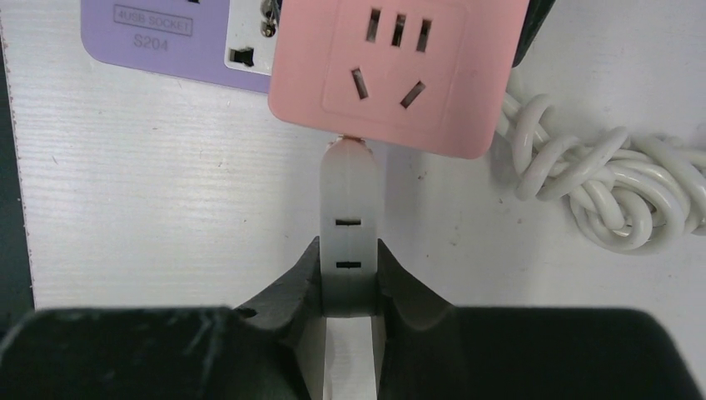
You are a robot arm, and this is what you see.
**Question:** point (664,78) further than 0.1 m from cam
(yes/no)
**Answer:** Yes.

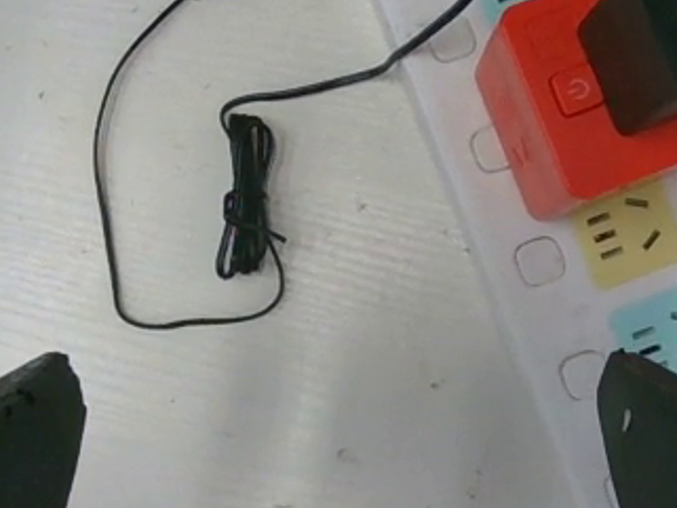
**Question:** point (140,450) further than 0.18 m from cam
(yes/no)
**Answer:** Yes.

